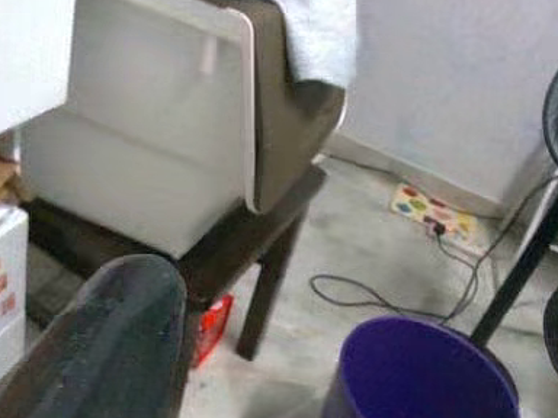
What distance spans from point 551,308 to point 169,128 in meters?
0.528

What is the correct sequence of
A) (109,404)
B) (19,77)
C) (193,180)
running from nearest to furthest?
(109,404) < (19,77) < (193,180)

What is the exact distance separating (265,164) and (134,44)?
0.158 m

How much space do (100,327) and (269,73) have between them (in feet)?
1.606

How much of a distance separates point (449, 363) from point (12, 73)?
2.473 feet

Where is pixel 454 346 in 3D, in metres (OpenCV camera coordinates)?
(0.281, 0.220, 0.929)

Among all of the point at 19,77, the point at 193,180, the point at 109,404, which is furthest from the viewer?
the point at 193,180

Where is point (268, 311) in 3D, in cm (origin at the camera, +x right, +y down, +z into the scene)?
(-2.0, 19.5, 112.5)

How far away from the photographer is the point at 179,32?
0.527 metres

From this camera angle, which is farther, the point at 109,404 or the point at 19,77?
the point at 19,77

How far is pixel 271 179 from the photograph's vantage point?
0.596 metres

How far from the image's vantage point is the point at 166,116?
0.586 meters

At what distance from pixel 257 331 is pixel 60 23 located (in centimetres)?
76.2

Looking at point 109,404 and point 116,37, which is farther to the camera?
point 116,37

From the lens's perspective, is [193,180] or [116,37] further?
[193,180]

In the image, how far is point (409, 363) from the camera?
3.169ft

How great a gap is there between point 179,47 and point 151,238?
24.4cm

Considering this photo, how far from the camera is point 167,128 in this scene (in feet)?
1.950

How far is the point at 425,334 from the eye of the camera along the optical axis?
940mm

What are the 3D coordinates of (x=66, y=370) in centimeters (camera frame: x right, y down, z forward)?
(-2.3, 1.7, 6.4)

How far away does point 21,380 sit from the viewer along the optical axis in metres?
0.064

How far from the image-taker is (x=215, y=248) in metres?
0.742

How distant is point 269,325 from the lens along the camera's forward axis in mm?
1287
